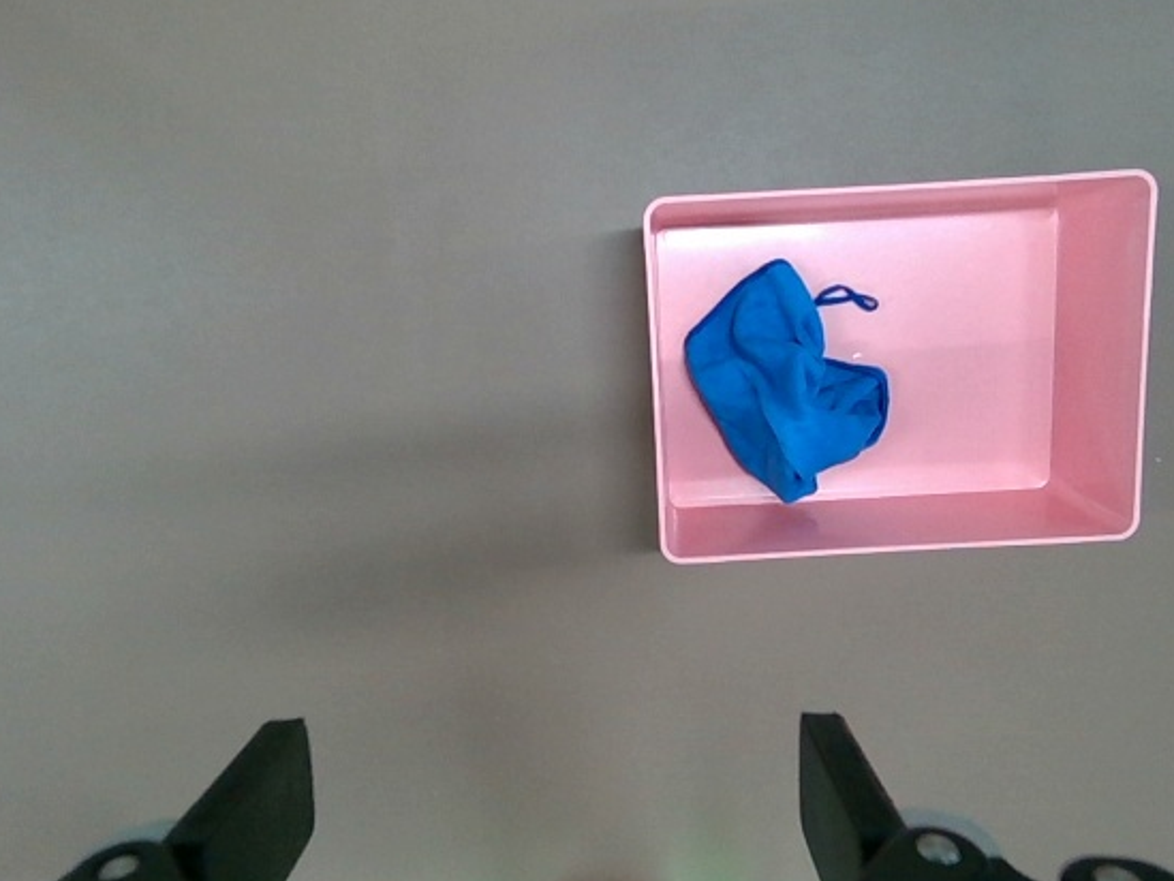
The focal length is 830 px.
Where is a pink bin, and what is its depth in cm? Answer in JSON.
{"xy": [1006, 334], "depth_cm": 62.5}
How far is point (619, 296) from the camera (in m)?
0.626
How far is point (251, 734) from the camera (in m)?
0.701
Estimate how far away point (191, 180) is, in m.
0.617
